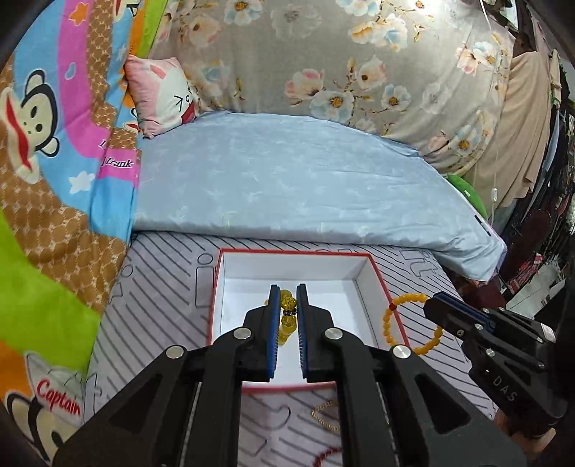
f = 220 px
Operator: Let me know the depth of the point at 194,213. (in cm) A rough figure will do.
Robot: Approximately 38 cm
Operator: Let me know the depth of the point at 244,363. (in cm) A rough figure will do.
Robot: Approximately 7 cm
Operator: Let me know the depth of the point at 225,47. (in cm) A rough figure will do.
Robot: Approximately 69 cm
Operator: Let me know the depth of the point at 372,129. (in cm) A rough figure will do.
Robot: Approximately 105 cm
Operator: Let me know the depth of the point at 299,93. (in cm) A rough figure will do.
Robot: Approximately 90 cm
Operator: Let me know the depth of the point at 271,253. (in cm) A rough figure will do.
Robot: Approximately 31 cm
